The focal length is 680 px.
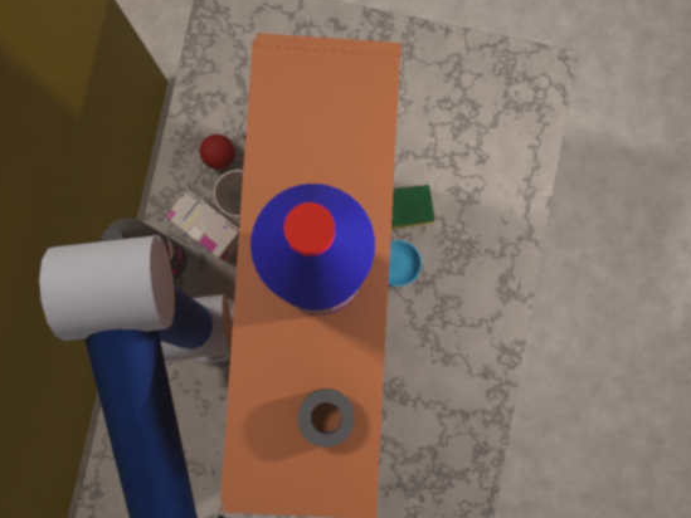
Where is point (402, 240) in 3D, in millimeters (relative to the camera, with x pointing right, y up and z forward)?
(109, 35, 1312)

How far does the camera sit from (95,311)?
0.672 metres

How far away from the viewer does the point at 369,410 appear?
697 millimetres

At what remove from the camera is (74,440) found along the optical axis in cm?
193.6

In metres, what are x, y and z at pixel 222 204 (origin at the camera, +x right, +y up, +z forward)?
(-0.232, 0.102, 1.282)

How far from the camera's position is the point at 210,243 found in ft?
4.118

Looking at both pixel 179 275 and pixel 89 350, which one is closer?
pixel 89 350

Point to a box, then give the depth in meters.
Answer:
(204,225), 1.259 meters

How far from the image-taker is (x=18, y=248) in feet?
4.555

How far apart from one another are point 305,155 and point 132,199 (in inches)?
56.54

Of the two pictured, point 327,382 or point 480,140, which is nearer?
point 327,382

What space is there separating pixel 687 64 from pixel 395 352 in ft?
5.113

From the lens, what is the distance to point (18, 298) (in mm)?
1429

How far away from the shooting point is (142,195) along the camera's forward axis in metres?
2.111

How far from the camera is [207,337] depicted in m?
1.069

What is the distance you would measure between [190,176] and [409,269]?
0.466 m

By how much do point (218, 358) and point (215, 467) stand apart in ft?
0.687

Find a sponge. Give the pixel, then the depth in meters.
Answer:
[412,206], 1.315 meters

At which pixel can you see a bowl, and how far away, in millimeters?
[403, 263], 1329 millimeters

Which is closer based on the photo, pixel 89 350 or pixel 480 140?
pixel 89 350
